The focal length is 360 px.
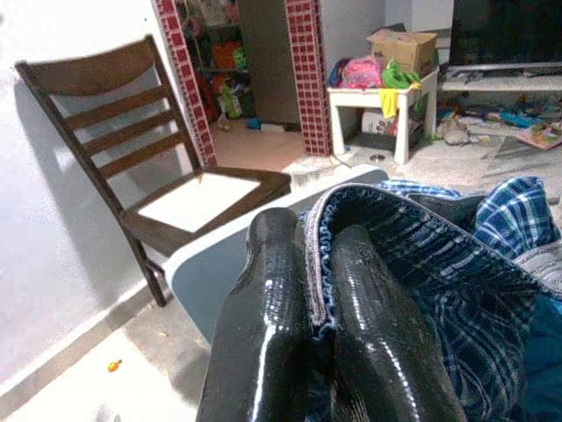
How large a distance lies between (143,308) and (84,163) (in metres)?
0.578

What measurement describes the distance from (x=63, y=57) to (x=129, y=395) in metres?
0.967

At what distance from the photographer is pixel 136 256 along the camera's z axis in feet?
3.745

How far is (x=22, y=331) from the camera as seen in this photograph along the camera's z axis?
0.996 m

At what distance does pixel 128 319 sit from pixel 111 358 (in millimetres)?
146

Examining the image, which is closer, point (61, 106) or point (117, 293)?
point (61, 106)

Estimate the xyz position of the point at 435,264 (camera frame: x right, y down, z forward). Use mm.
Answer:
(46, 17, 109)

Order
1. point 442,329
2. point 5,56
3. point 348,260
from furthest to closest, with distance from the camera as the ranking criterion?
point 5,56 > point 442,329 > point 348,260

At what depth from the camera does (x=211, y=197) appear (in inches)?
40.89

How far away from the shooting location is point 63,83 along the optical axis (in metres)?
0.954

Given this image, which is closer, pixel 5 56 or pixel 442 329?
pixel 442 329

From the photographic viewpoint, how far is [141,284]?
1.267 meters

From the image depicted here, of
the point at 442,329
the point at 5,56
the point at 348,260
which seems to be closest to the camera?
the point at 348,260

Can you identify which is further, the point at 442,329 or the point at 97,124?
the point at 97,124

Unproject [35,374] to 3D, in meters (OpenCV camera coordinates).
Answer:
(-0.732, 0.483, 1.034)

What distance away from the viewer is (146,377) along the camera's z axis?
41.33 inches

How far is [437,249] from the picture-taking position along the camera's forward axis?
10.4 centimetres

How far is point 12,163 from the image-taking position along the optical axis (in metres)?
0.912

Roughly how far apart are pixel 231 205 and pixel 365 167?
478 millimetres

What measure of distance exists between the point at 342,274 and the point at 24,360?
50.73 inches

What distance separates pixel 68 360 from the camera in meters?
1.104

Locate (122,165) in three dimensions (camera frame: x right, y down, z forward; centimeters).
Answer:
(-48.5, -13.1, 105.6)

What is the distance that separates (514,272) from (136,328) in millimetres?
1308
